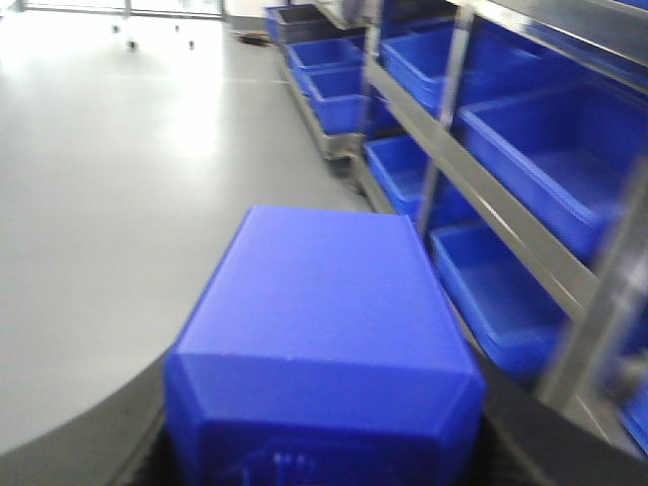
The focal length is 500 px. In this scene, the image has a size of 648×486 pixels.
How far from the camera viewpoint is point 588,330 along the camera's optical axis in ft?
2.754

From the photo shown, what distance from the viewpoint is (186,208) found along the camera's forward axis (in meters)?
2.018

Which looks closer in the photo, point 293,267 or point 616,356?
point 293,267

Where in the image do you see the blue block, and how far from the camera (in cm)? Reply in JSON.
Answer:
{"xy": [324, 304], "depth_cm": 9.2}

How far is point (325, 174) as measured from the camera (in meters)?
2.346

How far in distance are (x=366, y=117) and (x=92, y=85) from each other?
1.907m

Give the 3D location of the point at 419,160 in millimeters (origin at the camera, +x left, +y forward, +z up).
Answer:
(-396, 2068, 273)

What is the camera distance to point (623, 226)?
2.525 feet

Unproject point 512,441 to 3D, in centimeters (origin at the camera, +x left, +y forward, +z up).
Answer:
(-2.8, 7.4, -3.2)

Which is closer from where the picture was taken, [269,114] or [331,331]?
[331,331]

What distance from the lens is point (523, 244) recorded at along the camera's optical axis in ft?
3.395

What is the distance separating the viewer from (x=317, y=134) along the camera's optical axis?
89.75 inches

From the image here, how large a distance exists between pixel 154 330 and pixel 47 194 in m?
0.934

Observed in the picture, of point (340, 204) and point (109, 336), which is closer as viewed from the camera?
point (109, 336)

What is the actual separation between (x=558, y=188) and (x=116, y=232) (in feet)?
4.917

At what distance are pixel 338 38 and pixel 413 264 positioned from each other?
2960 millimetres

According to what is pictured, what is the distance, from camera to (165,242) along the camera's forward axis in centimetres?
181.7

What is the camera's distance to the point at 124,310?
1517 millimetres
